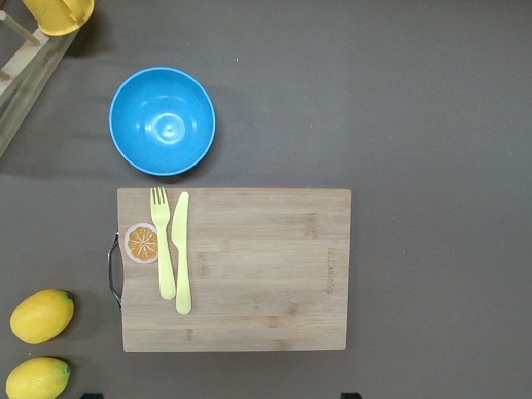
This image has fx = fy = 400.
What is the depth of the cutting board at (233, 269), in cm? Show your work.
True size ~ 32.1 cm
Endpoints: (123, 269), (348, 269)
Apparent size = 348 - 123 = 225 px
Distance from the camera = focal length * true size / apparent size = 400 * 32.1 / 225 = 57.1 cm
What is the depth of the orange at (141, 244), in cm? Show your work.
True size ~ 5.5 cm
Endpoints: (141, 223), (141, 262)
Apparent size = 262 - 223 = 39 px
Distance from the camera = focal length * true size / apparent size = 400 * 5.5 / 39 = 56.4 cm
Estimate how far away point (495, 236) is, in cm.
59.6
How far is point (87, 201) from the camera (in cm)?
56.3
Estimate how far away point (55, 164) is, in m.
0.556
